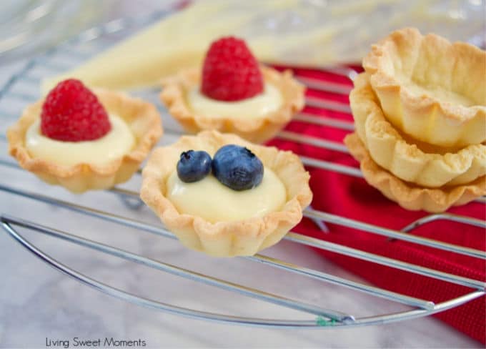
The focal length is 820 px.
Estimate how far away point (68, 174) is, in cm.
26.3
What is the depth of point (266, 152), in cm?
26.6
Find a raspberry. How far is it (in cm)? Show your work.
Position in the image: (73, 114)
Endpoints: (43, 102), (111, 128)
Size in the image = √((111 - 43)² + (128 - 102)²) = 73 px
Actual size ≈ 2.4 cm
Depth = focal length · actual size / size in the image = 820 · 2.4 / 73 = 27.0 cm
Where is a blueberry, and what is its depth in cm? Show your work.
Position in the image: (237, 167)
Endpoints: (214, 155), (261, 179)
Size in the image = √((261 - 214)² + (179 - 155)²) = 53 px
Actual size ≈ 1.5 cm
Depth = focal length · actual size / size in the image = 820 · 1.5 / 53 = 23.2 cm
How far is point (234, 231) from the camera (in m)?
0.231
